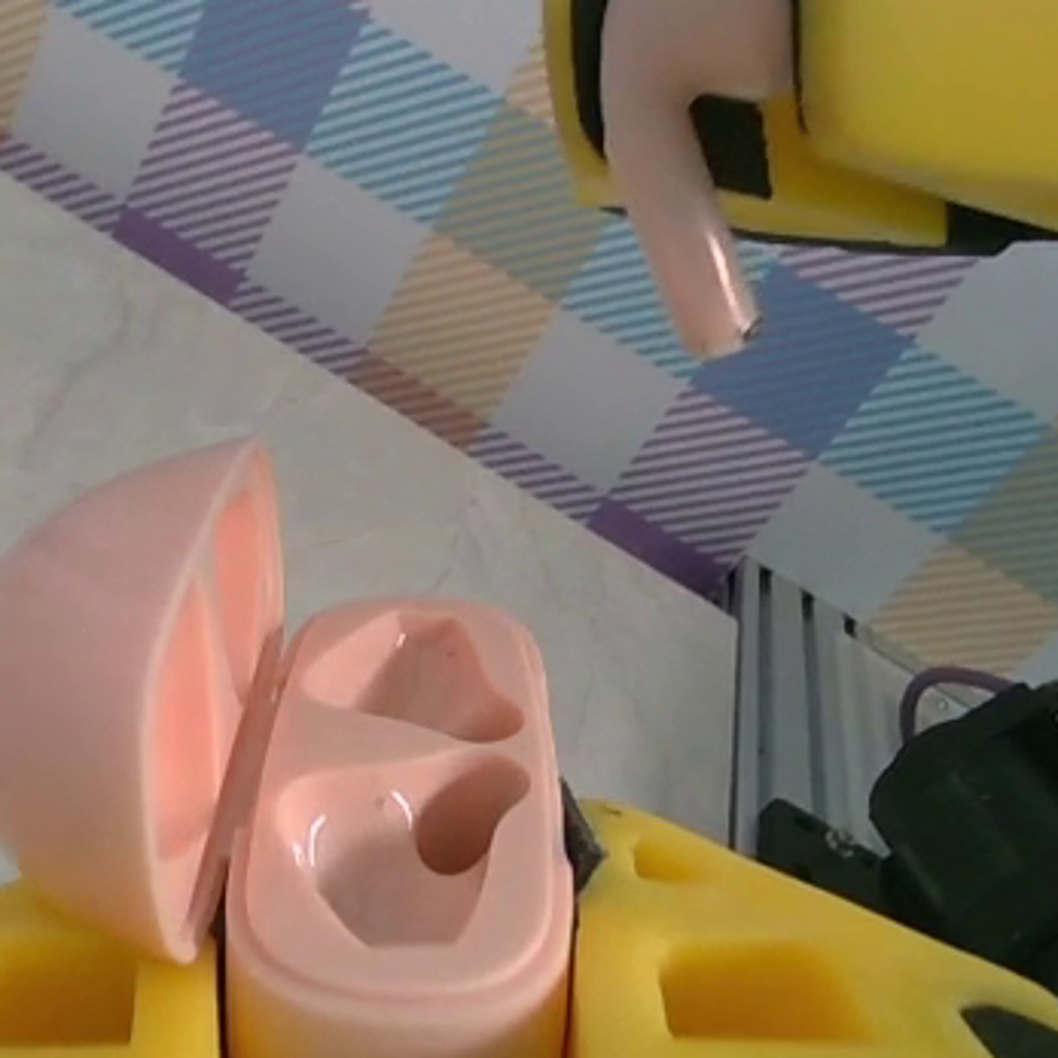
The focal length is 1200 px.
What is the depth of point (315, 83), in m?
0.692
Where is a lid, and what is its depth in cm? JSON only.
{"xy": [120, 638], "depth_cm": 6.5}
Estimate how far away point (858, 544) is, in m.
0.713
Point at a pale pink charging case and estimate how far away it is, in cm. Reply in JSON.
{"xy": [364, 769], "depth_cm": 7.7}
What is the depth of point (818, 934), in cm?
6.7
